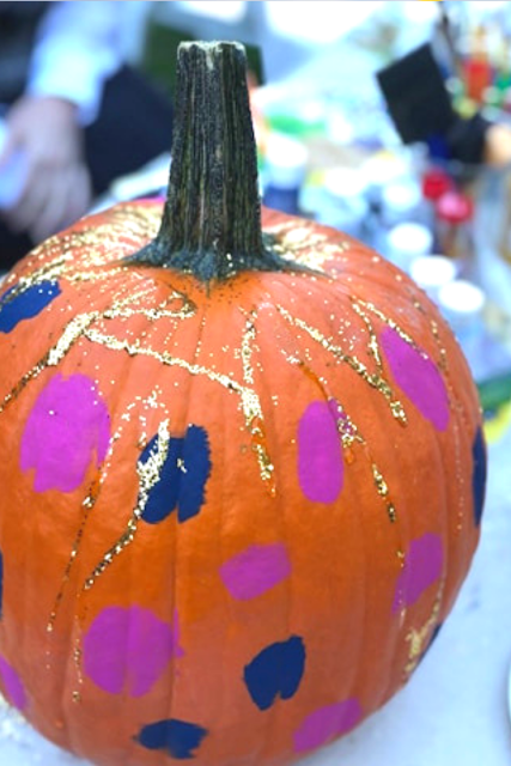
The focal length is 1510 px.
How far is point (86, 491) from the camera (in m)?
0.710
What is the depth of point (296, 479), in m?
0.713
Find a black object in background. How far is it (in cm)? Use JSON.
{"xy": [430, 109], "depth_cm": 109.1}
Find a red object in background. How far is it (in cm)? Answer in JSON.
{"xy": [455, 226], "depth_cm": 119.6}
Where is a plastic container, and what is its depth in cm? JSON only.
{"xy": [467, 322], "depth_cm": 102.2}
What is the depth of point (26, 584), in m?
0.727
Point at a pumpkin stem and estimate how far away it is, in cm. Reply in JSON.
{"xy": [212, 174], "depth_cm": 75.2}
